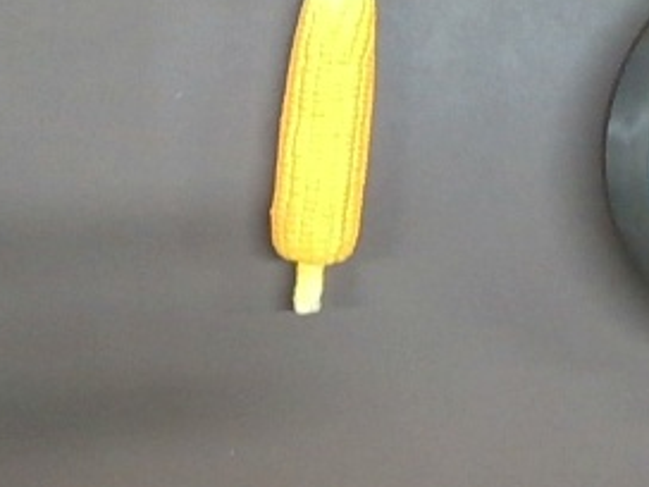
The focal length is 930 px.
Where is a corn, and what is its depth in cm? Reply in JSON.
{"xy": [330, 91], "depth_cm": 47.8}
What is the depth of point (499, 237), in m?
0.538
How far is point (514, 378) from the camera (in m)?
0.558
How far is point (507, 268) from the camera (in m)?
0.543
